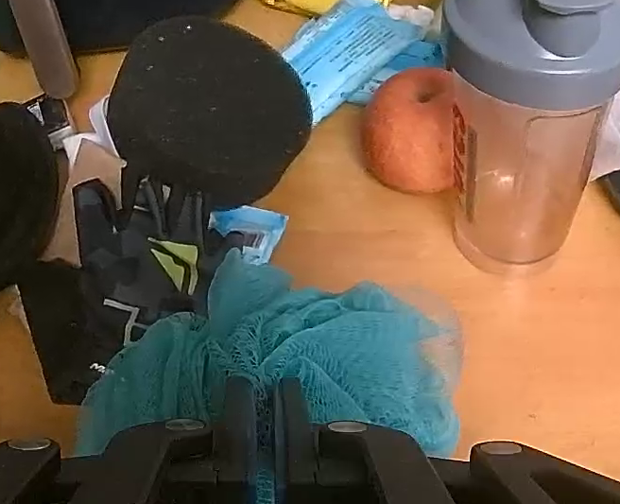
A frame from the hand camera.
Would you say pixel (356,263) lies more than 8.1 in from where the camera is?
yes
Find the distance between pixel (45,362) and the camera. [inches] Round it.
15 in
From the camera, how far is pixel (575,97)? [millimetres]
271 mm
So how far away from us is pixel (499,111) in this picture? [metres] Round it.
0.29 m
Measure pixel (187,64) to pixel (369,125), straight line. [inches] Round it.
5 in
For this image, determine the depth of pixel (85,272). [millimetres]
392 mm
